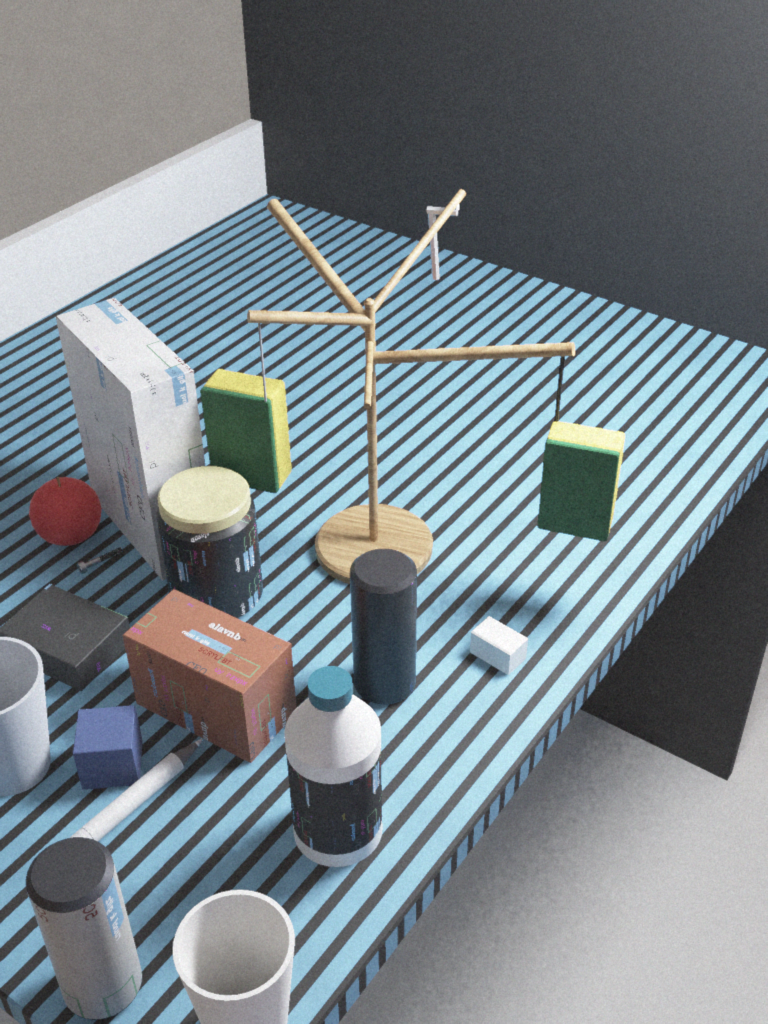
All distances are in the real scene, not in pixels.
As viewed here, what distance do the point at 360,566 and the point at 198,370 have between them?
1.812 ft

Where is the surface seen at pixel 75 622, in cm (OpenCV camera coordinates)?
(-26.8, 9.6, 104.6)

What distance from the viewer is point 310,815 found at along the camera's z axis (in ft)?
2.809

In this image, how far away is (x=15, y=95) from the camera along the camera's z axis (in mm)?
4188

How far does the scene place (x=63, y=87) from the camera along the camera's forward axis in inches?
167.09

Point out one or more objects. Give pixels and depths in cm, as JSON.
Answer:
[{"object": "bolt", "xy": [97, 560], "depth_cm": 114.3}, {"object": "can", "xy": [85, 926], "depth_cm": 72.8}]

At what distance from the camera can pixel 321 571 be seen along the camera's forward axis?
3.740 feet

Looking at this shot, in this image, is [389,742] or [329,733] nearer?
[329,733]

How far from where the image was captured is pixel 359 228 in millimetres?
1698

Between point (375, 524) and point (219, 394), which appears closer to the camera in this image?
point (219, 394)

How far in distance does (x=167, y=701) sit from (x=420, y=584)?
0.883 feet

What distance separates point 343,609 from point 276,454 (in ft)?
0.511

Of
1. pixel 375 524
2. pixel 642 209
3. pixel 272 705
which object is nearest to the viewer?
pixel 272 705

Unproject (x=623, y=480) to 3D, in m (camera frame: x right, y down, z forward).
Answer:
(0.247, -0.033, 1.244)

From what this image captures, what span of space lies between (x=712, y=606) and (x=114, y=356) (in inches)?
39.31

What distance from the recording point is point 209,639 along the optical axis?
955 mm

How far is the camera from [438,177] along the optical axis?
5.212ft

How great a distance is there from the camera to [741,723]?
1791mm
